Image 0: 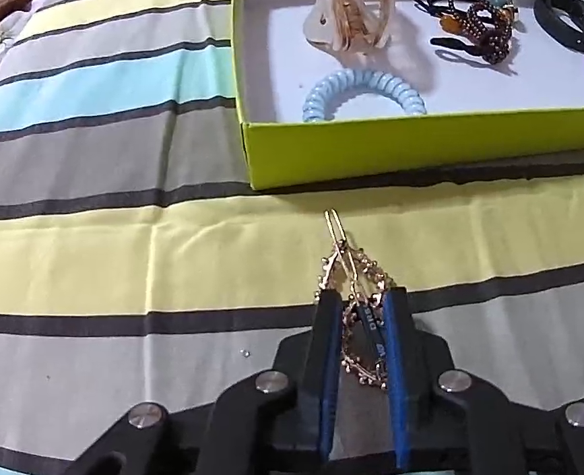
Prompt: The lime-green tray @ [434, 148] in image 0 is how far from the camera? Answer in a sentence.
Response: The distance from the camera to the lime-green tray @ [434, 148] in image 0 is 0.146 m.

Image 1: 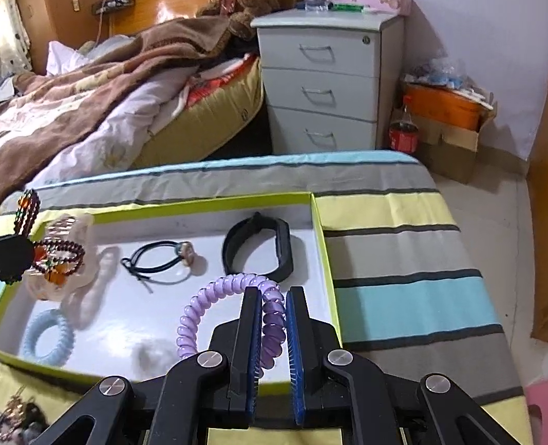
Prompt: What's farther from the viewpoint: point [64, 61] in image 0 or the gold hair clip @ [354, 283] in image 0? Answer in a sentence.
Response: Between point [64, 61] in image 0 and the gold hair clip @ [354, 283] in image 0, the object deeper in the scene is point [64, 61] in image 0.

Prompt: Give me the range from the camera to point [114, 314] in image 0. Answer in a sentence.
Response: Relative to the camera, point [114, 314] in image 0 sits at a depth of 0.135 m.

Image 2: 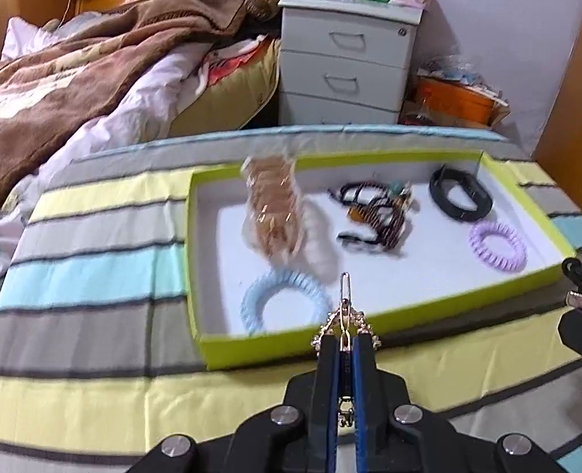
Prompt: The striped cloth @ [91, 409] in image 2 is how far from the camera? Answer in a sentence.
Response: The range from the camera to the striped cloth @ [91, 409] in image 2 is 0.162 m.

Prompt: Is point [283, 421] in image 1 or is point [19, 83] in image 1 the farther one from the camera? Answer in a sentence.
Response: Between point [283, 421] in image 1 and point [19, 83] in image 1, the greater distance from the camera belongs to point [19, 83] in image 1.

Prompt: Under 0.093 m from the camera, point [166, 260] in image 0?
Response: nope

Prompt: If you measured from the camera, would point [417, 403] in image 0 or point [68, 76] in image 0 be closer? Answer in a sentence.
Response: In the depth comparison of point [417, 403] in image 0 and point [68, 76] in image 0, the closer one is point [417, 403] in image 0.

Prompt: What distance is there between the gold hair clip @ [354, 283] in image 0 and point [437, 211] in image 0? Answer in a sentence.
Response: distance from the gold hair clip @ [354, 283] in image 0 to point [437, 211] in image 0 is roughly 0.044 m

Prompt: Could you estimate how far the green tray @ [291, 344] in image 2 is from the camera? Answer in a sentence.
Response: The distance between the lens and the green tray @ [291, 344] in image 2 is 0.178 m.

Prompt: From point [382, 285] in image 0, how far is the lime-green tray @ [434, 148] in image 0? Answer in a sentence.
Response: The estimated distance from the lime-green tray @ [434, 148] in image 0 to point [382, 285] in image 0 is 0.056 m.

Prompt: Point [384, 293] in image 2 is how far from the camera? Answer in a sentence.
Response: Point [384, 293] in image 2 appears at a camera distance of 0.222 m.

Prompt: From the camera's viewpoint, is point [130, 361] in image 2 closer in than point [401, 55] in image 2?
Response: yep

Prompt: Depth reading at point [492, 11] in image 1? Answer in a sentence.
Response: The distance between the lens and point [492, 11] in image 1 is 0.746 m.

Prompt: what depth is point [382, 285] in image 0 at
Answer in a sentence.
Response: Point [382, 285] in image 0 is at a depth of 0.135 m.

